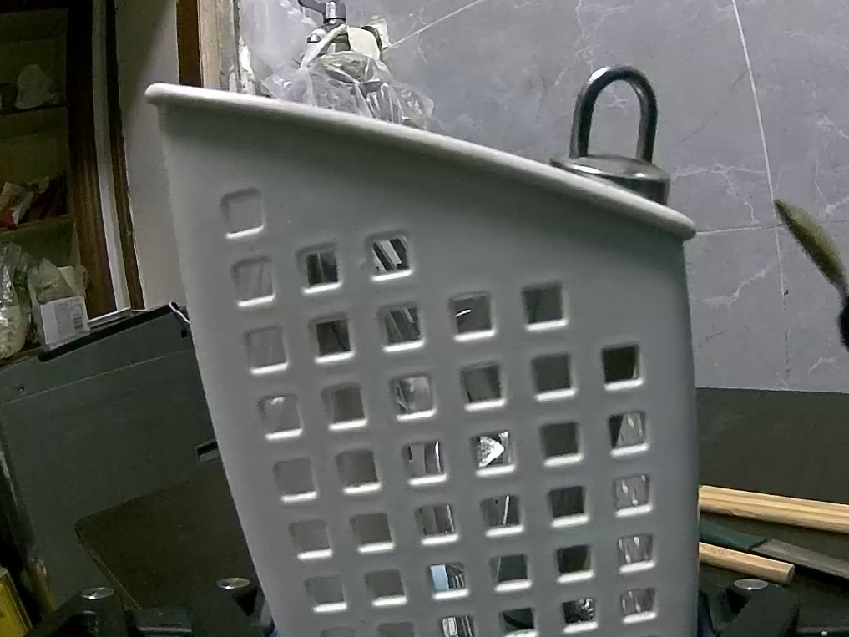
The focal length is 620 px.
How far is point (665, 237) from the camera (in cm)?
8.2
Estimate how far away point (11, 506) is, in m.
0.918
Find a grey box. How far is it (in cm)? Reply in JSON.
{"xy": [94, 432], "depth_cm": 92.8}
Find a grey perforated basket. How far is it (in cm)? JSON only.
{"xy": [453, 415], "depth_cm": 8.8}
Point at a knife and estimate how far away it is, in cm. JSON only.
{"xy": [829, 565], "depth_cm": 22.3}
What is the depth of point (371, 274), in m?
0.083
